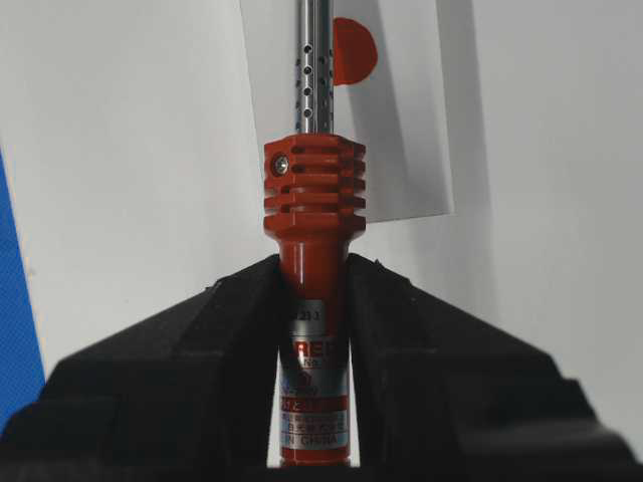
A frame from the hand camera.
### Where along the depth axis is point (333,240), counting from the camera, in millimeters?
The distance from the camera to point (333,240) is 147mm.

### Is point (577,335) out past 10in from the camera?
No

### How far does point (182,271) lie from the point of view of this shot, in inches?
In camera coordinates, point (182,271) has a depth of 8.5in.

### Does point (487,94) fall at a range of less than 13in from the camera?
Yes

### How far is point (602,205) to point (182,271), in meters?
The segment joining point (602,205) and point (182,271) has a length of 0.135m.

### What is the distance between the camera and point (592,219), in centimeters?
The camera is separated from point (592,219) by 20.3cm.

